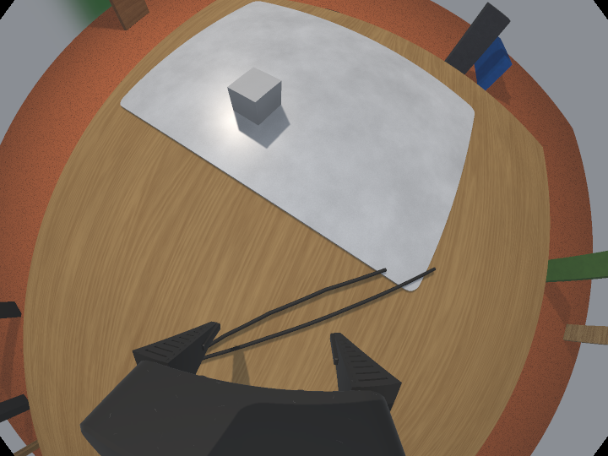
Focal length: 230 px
Check if pixel [296, 112] is closer to camera than pixel [219, 355].
a: Yes b: No
b: No
Checking: how far is pixel [78, 252] from my camera right now?
a: 3.4in b: 9.7in c: 16.4in d: 5.8in
d: 5.8in
What's the depth of the block at [255, 95] in this frame?
a: 3.1in b: 1.6in c: 0.8in d: 6.0in
d: 6.0in
Checking: how far is pixel [269, 218] from the block at [255, 95]?
a: 2.6in b: 3.8in
b: 3.8in
If I'm looking through this camera, how far away is pixel [230, 355]?
a: 5.8in b: 11.5in c: 4.2in d: 8.2in
a: 5.8in
